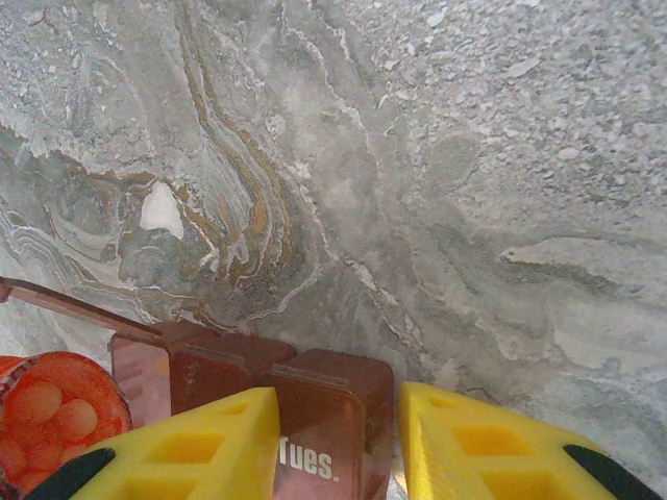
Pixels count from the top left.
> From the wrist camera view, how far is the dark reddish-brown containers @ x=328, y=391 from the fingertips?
8 mm
